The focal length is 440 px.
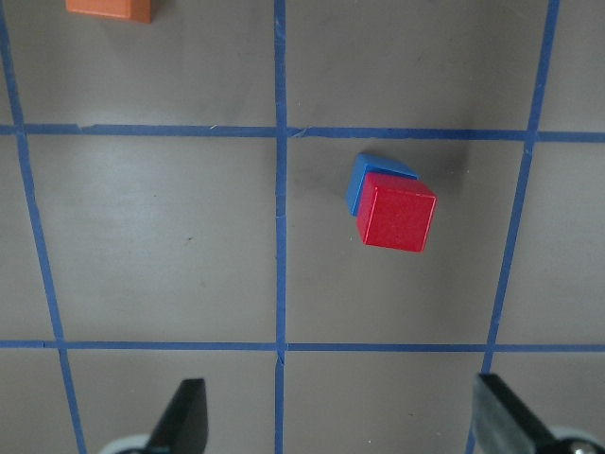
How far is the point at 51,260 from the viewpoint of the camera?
456 millimetres

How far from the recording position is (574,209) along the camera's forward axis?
17.47 inches

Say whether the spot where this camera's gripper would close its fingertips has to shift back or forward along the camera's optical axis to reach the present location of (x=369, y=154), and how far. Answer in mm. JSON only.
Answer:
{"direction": "forward", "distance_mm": 262}

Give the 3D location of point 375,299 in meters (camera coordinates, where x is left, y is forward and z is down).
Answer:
(-0.077, 0.476, 0.078)

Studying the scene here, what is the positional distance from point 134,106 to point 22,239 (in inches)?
7.33

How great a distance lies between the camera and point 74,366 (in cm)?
50.1

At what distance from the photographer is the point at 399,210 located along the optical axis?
0.341 m

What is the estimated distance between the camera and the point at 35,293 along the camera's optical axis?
0.469 metres

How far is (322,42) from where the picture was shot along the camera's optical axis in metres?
0.388

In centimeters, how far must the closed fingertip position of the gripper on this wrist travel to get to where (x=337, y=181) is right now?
29.0

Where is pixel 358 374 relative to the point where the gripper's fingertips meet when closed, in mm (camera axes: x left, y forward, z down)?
(-51, 349, 112)

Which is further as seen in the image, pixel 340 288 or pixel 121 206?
pixel 340 288

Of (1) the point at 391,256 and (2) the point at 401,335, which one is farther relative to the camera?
(2) the point at 401,335

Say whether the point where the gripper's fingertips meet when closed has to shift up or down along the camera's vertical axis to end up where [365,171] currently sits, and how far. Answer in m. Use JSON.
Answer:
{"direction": "up", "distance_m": 0.105}

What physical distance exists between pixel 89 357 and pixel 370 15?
462mm

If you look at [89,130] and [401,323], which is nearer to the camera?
[89,130]

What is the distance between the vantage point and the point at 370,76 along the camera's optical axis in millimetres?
398

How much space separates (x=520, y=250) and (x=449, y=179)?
11.2 cm

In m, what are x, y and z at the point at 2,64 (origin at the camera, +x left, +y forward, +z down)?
(0.271, 0.391, -0.145)

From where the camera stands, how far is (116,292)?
47.0cm

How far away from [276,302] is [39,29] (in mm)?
337

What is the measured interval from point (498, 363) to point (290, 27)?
0.425m

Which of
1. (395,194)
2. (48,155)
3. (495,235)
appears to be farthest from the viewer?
(495,235)

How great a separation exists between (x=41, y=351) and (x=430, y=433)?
469 millimetres

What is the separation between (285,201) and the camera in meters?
0.437

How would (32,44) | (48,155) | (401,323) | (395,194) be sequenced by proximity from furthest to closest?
1. (401,323)
2. (48,155)
3. (32,44)
4. (395,194)

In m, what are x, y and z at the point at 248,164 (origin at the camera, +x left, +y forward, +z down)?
(0.054, 0.424, -0.061)
